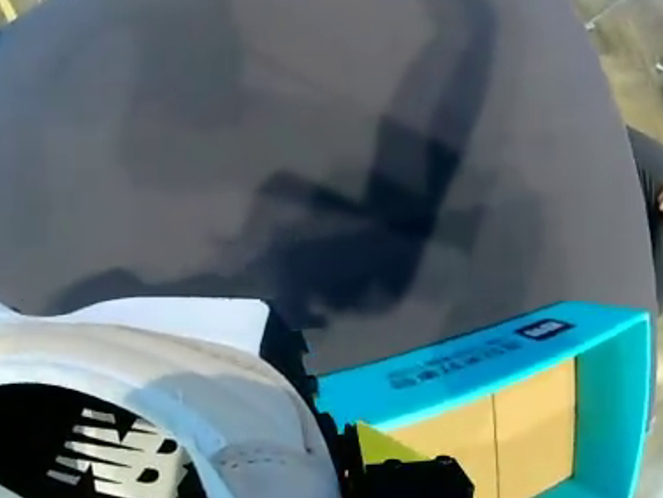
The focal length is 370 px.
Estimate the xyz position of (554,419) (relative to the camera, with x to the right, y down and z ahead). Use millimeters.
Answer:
(316, 232, 413)

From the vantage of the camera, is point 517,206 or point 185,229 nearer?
point 185,229

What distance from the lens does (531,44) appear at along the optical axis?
1.450ft

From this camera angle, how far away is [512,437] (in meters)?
0.404

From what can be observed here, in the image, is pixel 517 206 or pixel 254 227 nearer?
pixel 254 227

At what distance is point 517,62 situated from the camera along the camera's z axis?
1.429 ft

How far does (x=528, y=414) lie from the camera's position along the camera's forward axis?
0.409 metres

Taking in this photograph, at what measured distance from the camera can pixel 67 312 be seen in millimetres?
355

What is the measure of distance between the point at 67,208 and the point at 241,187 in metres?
0.219

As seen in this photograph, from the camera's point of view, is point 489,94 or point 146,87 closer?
point 146,87

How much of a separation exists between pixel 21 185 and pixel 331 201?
402 millimetres

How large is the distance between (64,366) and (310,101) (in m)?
0.381

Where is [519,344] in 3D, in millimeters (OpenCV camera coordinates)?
(189, 91, 329)

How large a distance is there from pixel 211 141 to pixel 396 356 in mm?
313

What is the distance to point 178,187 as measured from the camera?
378 mm

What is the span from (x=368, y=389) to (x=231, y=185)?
9.84 inches

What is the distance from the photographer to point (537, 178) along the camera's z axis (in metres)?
0.428

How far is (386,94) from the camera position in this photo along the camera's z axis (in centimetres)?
40.9

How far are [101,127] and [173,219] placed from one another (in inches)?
6.19

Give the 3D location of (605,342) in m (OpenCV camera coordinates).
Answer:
(0.342, 0.107, 0.359)

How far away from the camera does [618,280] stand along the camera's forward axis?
441 mm
